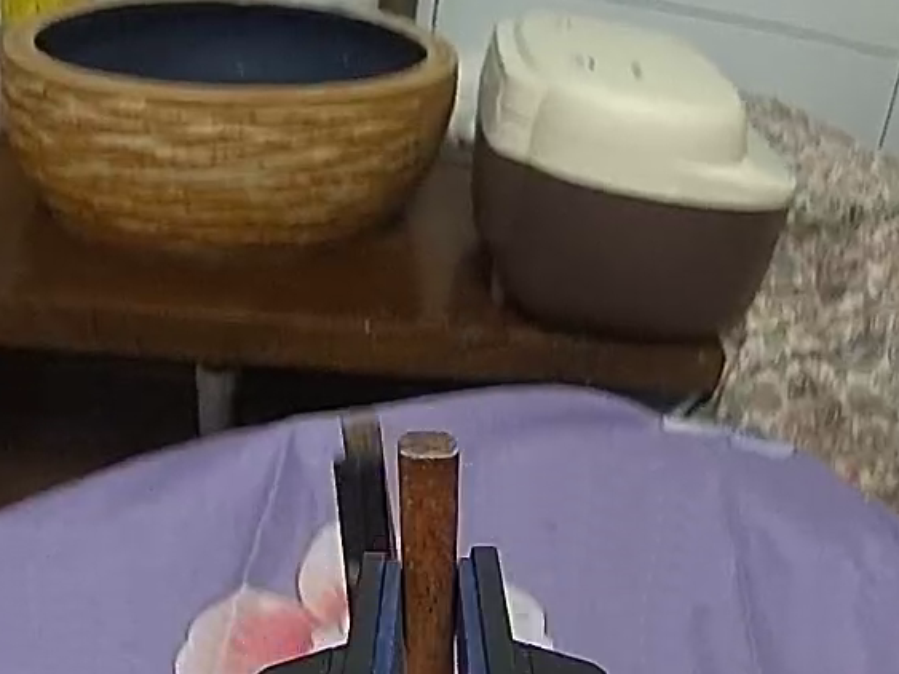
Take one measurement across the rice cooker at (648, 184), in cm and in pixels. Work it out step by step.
Real size ≈ 22.2 cm
Edges: (473, 154), (786, 208)
Size in the image = sqrt((786 - 473)^2 + (208 - 154)^2) = 318 px
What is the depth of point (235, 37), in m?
0.927
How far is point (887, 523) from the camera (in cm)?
52.2
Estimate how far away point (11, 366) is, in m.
1.008
